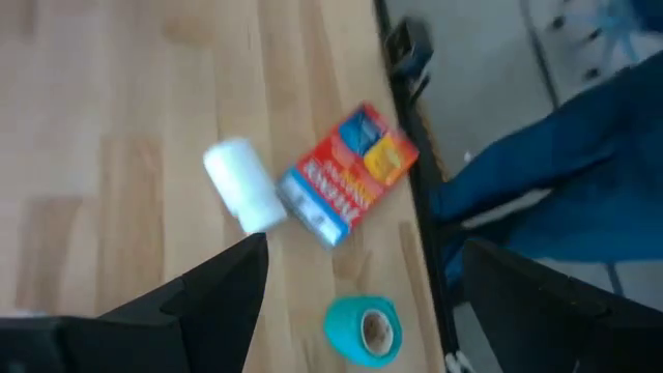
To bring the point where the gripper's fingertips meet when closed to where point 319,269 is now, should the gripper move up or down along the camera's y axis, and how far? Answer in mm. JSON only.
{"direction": "down", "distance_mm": 47}

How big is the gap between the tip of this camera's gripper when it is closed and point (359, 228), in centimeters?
18.9

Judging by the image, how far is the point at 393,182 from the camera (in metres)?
0.299

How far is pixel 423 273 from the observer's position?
1.012 feet

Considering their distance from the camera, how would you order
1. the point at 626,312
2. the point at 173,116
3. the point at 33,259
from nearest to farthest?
the point at 626,312 → the point at 33,259 → the point at 173,116

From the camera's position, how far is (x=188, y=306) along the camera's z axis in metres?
0.062

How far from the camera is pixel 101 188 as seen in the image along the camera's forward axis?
9.32 inches

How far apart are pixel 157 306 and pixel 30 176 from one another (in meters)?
0.239

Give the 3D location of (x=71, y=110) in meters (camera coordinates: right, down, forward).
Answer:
(-0.192, -0.058, 0.242)

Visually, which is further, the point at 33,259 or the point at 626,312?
the point at 33,259

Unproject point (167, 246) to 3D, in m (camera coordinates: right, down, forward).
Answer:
(-0.121, 0.041, 0.242)

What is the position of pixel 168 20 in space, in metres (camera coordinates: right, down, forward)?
(-0.142, -0.145, 0.285)

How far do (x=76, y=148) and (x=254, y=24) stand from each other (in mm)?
183

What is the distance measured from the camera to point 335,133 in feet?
0.966

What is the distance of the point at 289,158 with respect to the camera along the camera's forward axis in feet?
0.957

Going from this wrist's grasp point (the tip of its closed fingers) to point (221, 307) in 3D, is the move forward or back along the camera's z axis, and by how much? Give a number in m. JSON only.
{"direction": "back", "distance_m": 0.037}

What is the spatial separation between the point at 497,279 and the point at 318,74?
0.280m

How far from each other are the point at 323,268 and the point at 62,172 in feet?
0.661

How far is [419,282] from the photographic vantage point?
30.5cm

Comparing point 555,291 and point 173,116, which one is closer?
point 555,291

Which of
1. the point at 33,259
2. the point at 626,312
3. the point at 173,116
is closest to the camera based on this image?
the point at 626,312

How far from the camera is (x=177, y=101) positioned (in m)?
0.271

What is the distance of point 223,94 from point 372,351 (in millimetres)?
232

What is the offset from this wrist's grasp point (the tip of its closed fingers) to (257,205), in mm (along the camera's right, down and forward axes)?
(-64, -8, 125)

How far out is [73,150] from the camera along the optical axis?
0.236m

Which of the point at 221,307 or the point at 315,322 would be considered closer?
the point at 221,307

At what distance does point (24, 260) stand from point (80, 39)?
0.167 m
